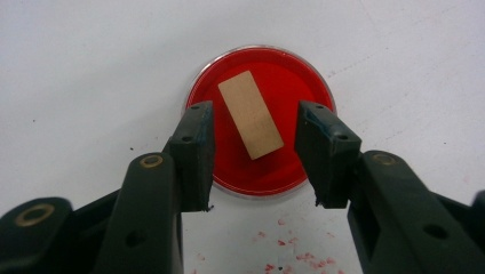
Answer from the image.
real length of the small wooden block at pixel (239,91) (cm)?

At full length, the small wooden block at pixel (239,91) measures close to 3.9 centimeters.

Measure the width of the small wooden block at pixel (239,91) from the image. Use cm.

Measured across, the small wooden block at pixel (239,91) comes to 1.6 centimeters.

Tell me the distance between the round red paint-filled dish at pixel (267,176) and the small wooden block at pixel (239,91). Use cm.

distance from the round red paint-filled dish at pixel (267,176) to the small wooden block at pixel (239,91) is roughly 4.5 centimeters

